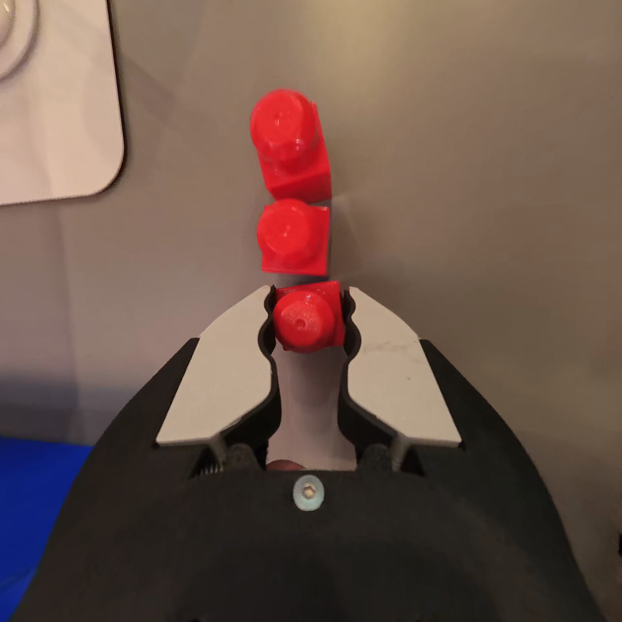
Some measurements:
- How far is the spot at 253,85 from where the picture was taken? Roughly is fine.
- It's 15 cm away.
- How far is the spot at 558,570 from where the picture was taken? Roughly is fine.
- It's 4 cm away.
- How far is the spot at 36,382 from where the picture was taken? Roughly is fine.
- It's 19 cm away.
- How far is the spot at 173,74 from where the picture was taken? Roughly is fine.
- It's 16 cm away.
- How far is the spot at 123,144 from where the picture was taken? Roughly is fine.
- It's 16 cm away.
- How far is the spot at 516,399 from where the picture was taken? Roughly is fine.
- It's 16 cm away.
